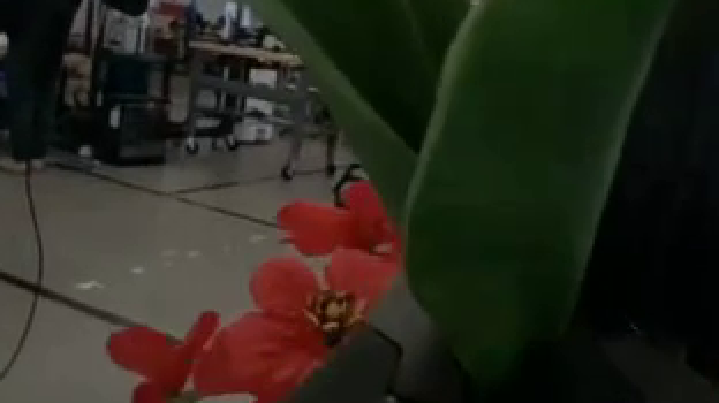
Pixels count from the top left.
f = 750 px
- Looking at this photo, what's the depth of the surface at (487, 383), in centimeters? No need to be exact.
= 8
- Please tell me the depth of the surface at (540, 256) as seen from the camera. I need it in centimeters. No need to be exact.
= 7
- From the camera's point of view, is the surface at (388, 47) more than 20 cm away?
= Nope.
